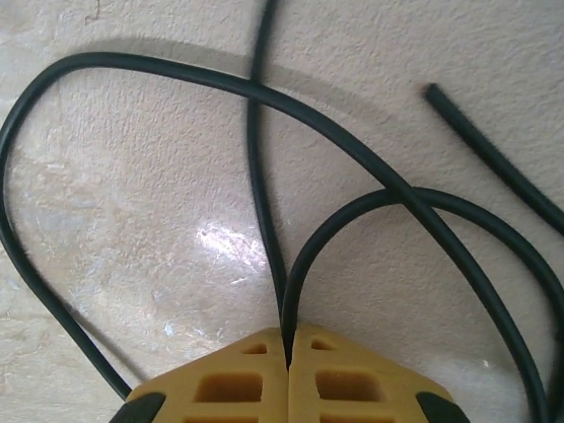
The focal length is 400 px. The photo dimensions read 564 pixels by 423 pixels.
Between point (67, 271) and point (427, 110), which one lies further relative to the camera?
point (67, 271)

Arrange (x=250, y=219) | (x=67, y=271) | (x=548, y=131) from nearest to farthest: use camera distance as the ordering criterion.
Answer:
(x=548, y=131), (x=250, y=219), (x=67, y=271)

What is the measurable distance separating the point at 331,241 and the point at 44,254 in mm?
80

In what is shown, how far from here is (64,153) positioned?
0.098m

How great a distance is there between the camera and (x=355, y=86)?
0.074 metres

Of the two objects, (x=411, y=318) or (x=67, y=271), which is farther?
(x=67, y=271)

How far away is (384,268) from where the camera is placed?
8.3 cm

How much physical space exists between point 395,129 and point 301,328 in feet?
0.157

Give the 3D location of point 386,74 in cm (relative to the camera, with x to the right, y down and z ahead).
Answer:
(1.9, -2.5, 7.2)

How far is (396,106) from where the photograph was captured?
2.88 inches

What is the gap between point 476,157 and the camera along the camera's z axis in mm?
72

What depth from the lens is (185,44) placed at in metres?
0.081

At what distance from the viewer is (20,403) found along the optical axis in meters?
0.134

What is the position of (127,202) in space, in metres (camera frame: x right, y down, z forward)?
(-0.037, -0.002, 0.097)

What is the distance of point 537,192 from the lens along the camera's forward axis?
2.76 inches

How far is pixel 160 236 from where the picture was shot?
98mm

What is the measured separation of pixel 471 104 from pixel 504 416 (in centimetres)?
6.7

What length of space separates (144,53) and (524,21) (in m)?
0.072

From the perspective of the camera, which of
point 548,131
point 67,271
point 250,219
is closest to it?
point 548,131

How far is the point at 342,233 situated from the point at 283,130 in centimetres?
2.5

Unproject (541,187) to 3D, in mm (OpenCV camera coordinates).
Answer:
(46, -4, 70)

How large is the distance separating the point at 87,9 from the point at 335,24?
0.177 feet

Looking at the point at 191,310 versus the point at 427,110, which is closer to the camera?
the point at 427,110
